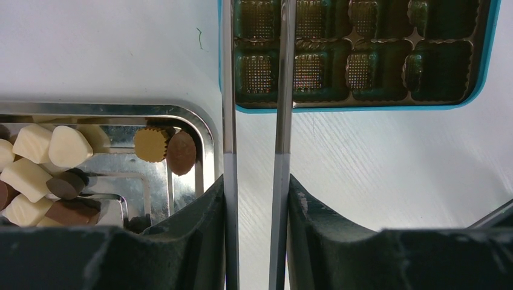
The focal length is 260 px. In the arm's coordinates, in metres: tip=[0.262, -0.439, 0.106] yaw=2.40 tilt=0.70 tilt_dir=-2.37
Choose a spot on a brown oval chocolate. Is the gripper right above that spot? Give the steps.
Brown oval chocolate: pixel (180, 155)
Spot straight below the gripper: (253, 148)
Offset right in the image ≈ -0.062 m
Offset up in the image ≈ -0.002 m
Image right, in the arm's axes = (cos(yaw), sin(yaw)) = (cos(2.40), sin(2.40)) = (-0.737, 0.675)
Image up, in the arm's axes = (-sin(yaw), cos(yaw)) = (-0.675, -0.737)
Move = offset right · image right + offset up · image up = -0.062 · (-0.737, 0.675) + (-0.002) · (-0.675, -0.737) = (0.047, -0.040) m
Goal = tip + move = (0.262, -0.439) + (0.047, -0.040) = (0.309, -0.479) m
Distance to move = √(0.047² + (-0.040)²) = 0.062 m
Lined up (within 0.02 m)? 0.062 ≥ 0.02, so no
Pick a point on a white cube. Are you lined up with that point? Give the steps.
White cube: pixel (23, 175)
Spot straight below the gripper: (253, 148)
Offset right in the image ≈ -0.190 m
Offset up in the image ≈ -0.017 m
Image right, in the arm's axes = (cos(yaw), sin(yaw)) = (cos(2.40), sin(2.40)) = (-0.737, 0.675)
Image up, in the arm's axes = (-sin(yaw), cos(yaw)) = (-0.675, -0.737)
Move = offset right · image right + offset up · image up = -0.190 · (-0.737, 0.675) + (-0.017) · (-0.675, -0.737) = (0.152, -0.116) m
Goal = tip + move = (0.262, -0.439) + (0.152, -0.116) = (0.414, -0.555) m
Distance to move = √(0.152² + (-0.116)²) = 0.191 m
Lined up (within 0.02 m)? 0.191 ≥ 0.02, so no
